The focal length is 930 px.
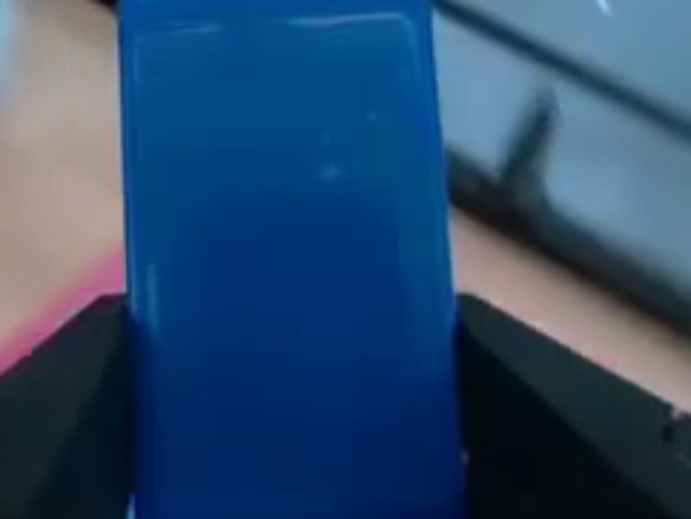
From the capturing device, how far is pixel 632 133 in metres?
1.827

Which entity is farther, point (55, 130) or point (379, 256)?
point (55, 130)

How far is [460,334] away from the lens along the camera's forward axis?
0.330 feet

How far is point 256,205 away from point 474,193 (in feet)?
1.163

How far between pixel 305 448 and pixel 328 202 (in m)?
0.026

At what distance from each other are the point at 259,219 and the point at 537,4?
2.007m

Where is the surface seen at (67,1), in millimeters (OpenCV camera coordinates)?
(-149, -139, 477)

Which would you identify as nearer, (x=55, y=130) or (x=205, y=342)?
(x=205, y=342)

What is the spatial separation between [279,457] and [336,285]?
0.74 inches

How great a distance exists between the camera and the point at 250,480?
9.8cm

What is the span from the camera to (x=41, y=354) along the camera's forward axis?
0.281 feet

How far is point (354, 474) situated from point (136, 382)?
0.024m

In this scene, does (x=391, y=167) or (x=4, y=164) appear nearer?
(x=391, y=167)

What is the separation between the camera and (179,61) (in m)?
0.100

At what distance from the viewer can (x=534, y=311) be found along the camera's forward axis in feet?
1.426

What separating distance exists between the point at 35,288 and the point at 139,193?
11.74 inches

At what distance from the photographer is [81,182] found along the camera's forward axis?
16.29 inches

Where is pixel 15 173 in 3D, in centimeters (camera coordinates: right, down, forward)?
(-15.0, -3.9, 40.7)

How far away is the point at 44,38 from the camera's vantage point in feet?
1.503

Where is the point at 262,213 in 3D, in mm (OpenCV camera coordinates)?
(-9, -5, 100)

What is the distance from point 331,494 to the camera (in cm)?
9.9
